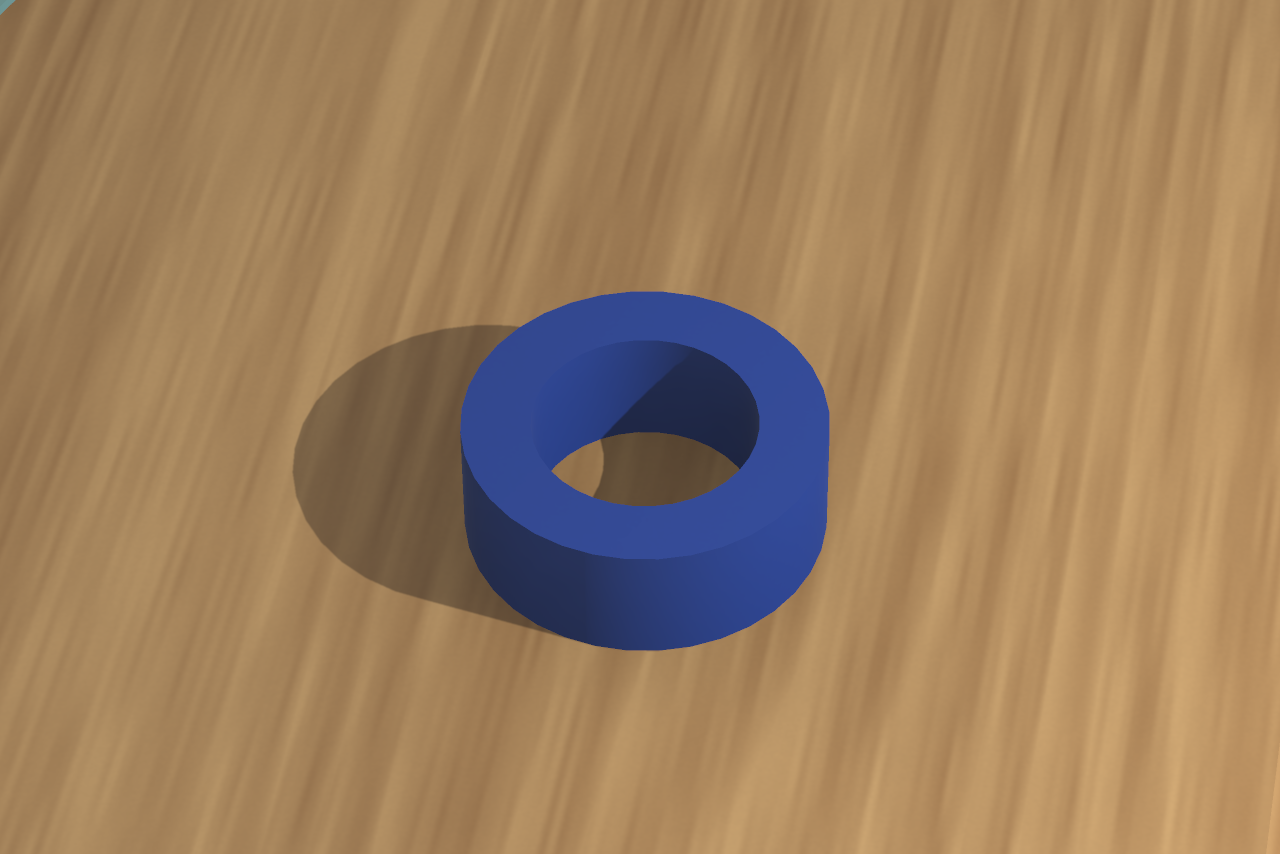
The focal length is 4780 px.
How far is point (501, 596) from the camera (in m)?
0.67
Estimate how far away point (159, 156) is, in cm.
73.2
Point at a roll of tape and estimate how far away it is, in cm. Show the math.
Pixel: (645, 551)
Edges: (462, 466), (827, 476)
Span in the image = √((827 − 462)² + (476 − 466)²) = 365 px
Real span ≈ 5.1 cm
Depth = focal length × real span ÷ span in the image = 4780 × 5.1 ÷ 365 = 66.8 cm
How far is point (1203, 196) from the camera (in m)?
0.72
